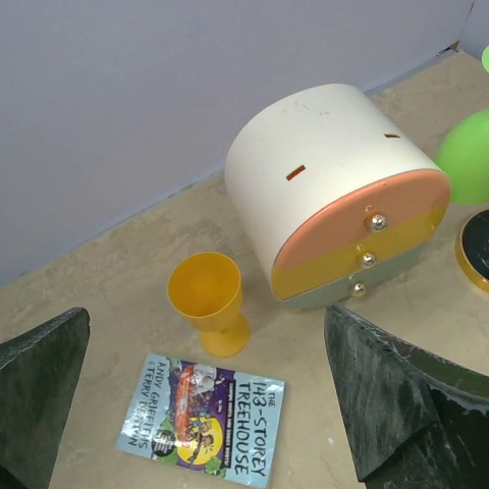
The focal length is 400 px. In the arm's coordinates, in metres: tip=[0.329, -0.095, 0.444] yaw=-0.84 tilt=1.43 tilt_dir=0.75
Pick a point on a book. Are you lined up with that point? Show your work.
Book: at (198, 417)
Spot straight below the gripper: (267, 453)
Gap right in the picture: about -0.087 m
Gap up in the picture: about 0.044 m
Picture right, in the arm's axes = (cos(yaw), sin(yaw)) = (cos(-0.84), sin(-0.84)) = (0.667, -0.745)
Picture up, in the arm's axes = (-sin(yaw), cos(yaw)) = (0.745, 0.667)
Move = gap right * picture right + gap up * picture up = -0.087 * (0.667, -0.745) + 0.044 * (0.745, 0.667) = (-0.025, 0.094) m
New position = tip + move = (0.329, -0.095) + (-0.025, 0.094) = (0.304, -0.001) m
Distance to move = sqrt((-0.025)^2 + 0.094^2) = 0.097 m
Lined up (within 0.02 m)? 0.097 >= 0.02, so no
